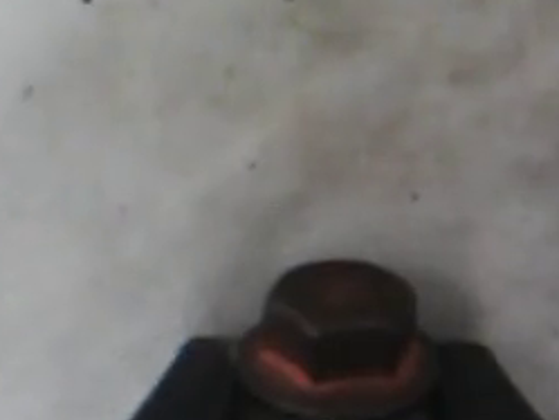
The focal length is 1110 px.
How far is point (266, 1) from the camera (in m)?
0.113
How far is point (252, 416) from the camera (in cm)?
12.3
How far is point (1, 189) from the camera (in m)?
0.119
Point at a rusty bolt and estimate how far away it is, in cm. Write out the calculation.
Position in the image: (340, 351)
Endpoints: (241, 343), (427, 343)
Apparent size = 427 - 241 = 186 px
Physical size ≈ 1.9 cm
Depth = focal length · physical size / apparent size = 1110 · 1.9 / 186 = 11.3 cm
